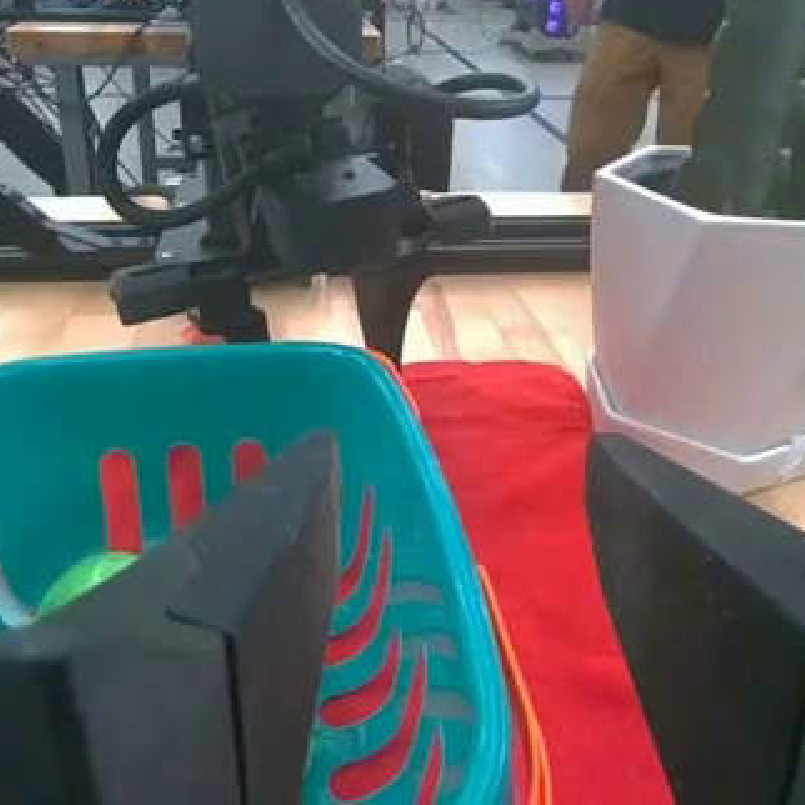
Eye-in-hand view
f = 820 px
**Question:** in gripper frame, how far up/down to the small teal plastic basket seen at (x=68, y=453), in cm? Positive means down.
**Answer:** 9.6

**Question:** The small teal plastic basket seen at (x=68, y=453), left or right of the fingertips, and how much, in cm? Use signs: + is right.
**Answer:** -13.5

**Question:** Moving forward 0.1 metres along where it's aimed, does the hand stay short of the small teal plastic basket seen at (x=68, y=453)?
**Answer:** Yep.

